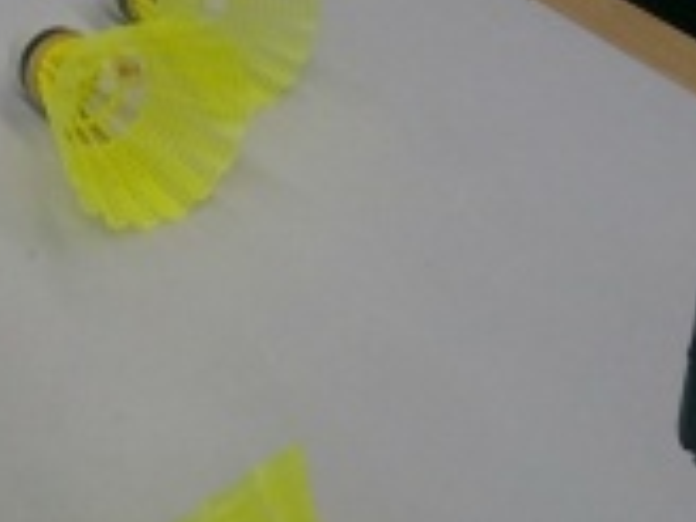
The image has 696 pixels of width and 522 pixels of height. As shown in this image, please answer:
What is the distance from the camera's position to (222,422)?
9.16 inches

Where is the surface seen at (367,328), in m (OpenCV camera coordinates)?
(0.005, 0.019, 0.270)

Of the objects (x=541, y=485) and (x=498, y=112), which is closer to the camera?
(x=541, y=485)

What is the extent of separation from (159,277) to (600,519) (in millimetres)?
133

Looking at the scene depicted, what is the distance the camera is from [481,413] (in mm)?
260

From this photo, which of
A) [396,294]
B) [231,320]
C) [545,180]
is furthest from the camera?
[545,180]

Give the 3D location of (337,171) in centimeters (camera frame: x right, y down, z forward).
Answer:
(-0.4, -3.1, 31.7)

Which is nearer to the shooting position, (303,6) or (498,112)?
(303,6)

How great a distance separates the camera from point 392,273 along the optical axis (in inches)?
11.40

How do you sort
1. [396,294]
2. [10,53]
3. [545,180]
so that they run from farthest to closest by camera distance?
[545,180] > [10,53] > [396,294]

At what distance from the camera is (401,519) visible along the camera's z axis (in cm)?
22.8

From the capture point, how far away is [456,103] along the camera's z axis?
367mm

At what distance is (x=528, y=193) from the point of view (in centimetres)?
33.9

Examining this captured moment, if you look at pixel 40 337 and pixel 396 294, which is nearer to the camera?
pixel 40 337

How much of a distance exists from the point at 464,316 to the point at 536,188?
0.08 meters

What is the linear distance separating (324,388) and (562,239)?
0.379 feet

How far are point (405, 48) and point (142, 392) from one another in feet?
0.70

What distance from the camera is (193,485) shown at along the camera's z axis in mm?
217

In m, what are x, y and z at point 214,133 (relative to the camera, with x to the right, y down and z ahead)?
(-0.044, -0.041, 0.295)

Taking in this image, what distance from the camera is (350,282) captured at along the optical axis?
281 mm

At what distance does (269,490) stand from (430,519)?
0.275ft

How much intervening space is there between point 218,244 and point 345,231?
0.04 m

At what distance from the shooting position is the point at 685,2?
1.64 metres
